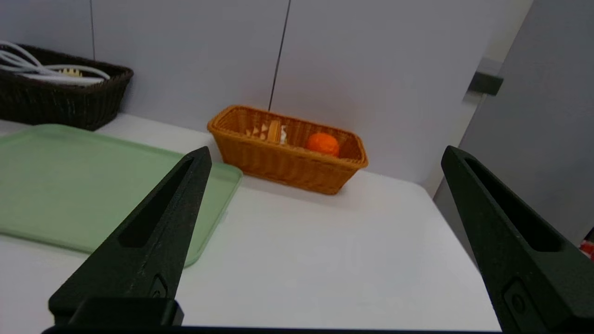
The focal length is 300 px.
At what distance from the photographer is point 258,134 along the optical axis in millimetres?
623

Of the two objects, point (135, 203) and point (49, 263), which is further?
point (135, 203)

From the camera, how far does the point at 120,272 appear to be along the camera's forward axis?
0.212 ft

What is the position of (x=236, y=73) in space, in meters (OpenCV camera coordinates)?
(-0.135, -0.207, 0.647)

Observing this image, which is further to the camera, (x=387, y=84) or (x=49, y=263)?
(x=387, y=84)

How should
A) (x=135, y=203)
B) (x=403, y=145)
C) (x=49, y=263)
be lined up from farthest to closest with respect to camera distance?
(x=403, y=145) > (x=135, y=203) > (x=49, y=263)

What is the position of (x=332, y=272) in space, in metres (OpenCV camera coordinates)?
(0.043, 0.133, 0.387)

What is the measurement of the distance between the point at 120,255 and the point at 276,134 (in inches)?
21.60

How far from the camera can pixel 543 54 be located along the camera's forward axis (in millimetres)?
634

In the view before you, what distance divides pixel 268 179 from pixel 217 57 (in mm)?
290

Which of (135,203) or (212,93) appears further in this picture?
(212,93)

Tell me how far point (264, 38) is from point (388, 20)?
0.825 feet

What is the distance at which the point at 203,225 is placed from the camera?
409 millimetres

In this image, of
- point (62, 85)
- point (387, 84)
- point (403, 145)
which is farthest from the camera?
point (403, 145)

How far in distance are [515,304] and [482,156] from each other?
761 mm

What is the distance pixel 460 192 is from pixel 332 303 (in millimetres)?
279

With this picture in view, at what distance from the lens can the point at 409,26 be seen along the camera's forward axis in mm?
596

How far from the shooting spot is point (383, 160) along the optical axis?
0.71 metres

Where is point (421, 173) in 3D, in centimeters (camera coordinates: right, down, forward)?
(29.2, 1.0, 72.1)

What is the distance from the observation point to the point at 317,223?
47.9cm

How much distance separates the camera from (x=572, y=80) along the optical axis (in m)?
0.64

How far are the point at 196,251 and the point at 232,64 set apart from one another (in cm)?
42.6

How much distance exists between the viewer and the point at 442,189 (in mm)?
771
